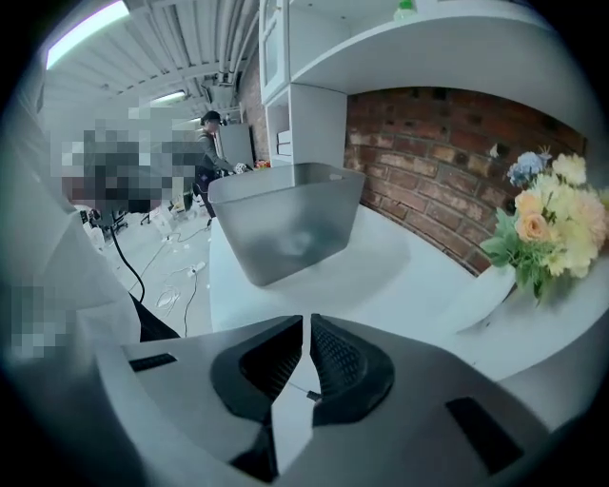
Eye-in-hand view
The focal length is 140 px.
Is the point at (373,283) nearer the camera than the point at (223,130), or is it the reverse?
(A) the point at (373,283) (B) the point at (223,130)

(A)

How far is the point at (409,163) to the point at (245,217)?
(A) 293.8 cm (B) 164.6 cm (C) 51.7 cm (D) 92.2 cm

(C)

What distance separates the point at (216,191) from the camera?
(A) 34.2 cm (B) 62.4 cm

(A)

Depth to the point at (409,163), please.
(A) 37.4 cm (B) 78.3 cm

(A)

